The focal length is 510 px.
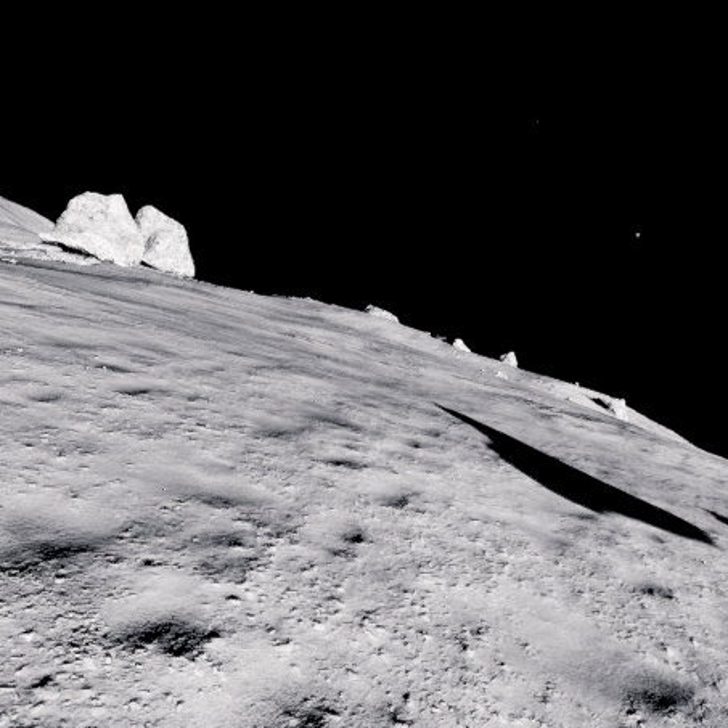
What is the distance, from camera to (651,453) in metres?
17.2

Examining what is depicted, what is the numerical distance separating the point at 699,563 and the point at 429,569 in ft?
17.5

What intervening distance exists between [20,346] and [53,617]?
604 centimetres

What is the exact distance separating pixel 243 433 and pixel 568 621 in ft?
14.7

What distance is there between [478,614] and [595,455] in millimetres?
11221

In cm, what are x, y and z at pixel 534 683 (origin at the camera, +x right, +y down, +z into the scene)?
(129, 245, 394)

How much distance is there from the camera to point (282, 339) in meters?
17.1

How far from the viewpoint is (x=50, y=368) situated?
715cm

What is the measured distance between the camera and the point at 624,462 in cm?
1473

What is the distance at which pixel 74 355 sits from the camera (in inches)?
317

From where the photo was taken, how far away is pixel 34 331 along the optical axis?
8672 mm

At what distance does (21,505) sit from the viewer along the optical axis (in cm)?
398

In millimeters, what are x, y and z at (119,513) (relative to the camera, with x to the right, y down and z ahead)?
(-2126, 1306, 4304)

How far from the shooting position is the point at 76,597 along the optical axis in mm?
3255

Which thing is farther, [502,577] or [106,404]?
[106,404]

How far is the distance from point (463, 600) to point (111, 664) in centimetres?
307

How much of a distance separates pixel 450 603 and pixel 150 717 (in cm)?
278

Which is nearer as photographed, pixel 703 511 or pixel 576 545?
pixel 576 545

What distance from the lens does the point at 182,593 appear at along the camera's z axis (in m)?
3.61

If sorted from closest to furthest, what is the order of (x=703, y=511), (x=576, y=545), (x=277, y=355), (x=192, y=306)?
(x=576, y=545)
(x=703, y=511)
(x=277, y=355)
(x=192, y=306)

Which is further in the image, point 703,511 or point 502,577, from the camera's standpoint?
point 703,511

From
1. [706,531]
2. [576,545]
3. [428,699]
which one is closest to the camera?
[428,699]

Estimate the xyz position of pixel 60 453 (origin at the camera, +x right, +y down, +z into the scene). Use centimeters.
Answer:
(-304, 91, 494)
